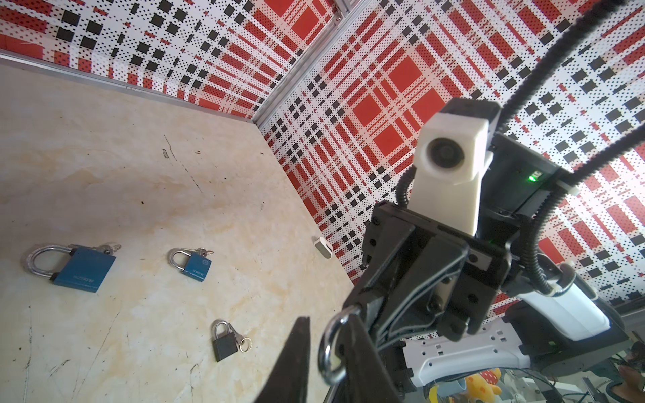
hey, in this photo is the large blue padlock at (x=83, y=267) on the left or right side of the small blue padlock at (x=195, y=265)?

Left

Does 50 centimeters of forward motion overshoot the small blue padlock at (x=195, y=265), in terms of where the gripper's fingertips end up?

Yes

